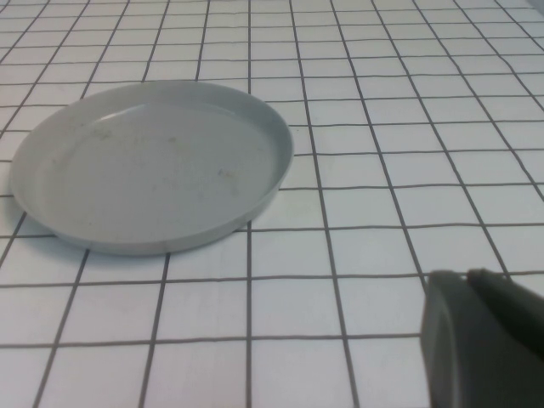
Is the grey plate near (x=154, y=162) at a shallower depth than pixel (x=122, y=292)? No
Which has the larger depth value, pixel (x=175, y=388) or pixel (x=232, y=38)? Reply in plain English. Pixel (x=232, y=38), I'd say.
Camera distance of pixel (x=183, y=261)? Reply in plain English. That's 31 cm.
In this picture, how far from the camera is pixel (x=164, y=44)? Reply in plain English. The camera is 55 cm from pixel (x=164, y=44).
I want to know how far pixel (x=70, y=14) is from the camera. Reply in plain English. About 61 cm from the camera.
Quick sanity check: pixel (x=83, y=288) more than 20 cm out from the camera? Yes
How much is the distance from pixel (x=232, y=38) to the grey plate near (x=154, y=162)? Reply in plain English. It's about 23 cm.
